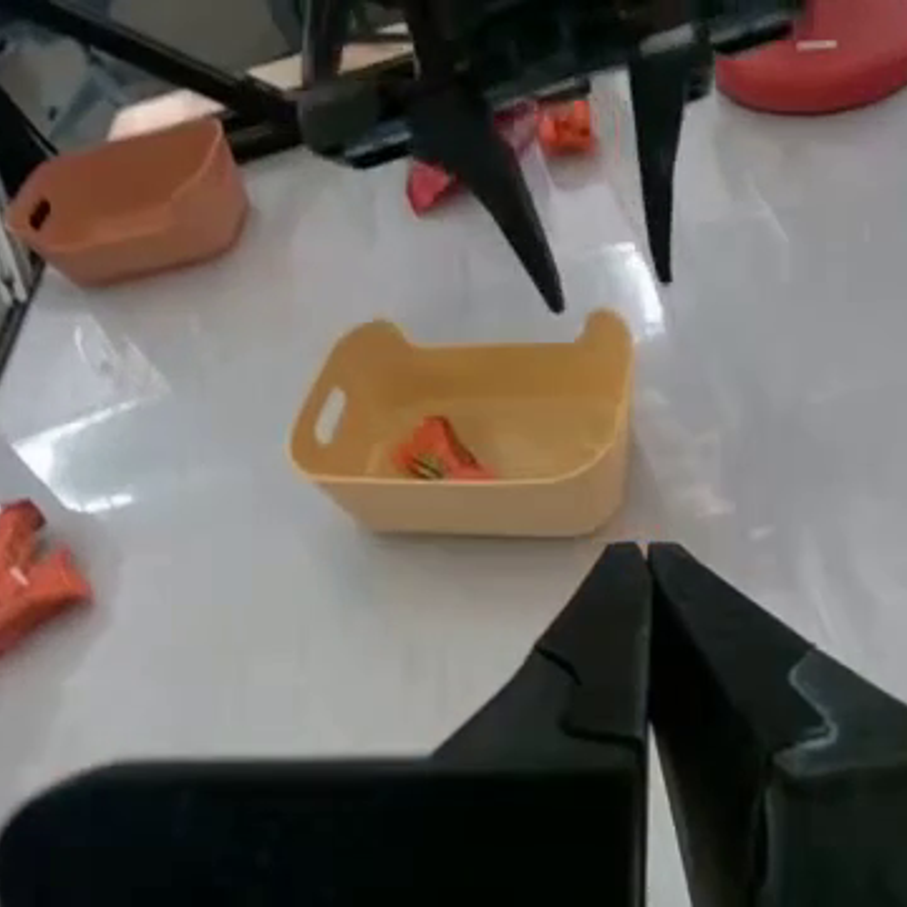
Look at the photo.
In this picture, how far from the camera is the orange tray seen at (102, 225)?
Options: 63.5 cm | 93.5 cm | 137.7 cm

63.5 cm

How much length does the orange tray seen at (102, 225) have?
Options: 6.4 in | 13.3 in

6.4 in

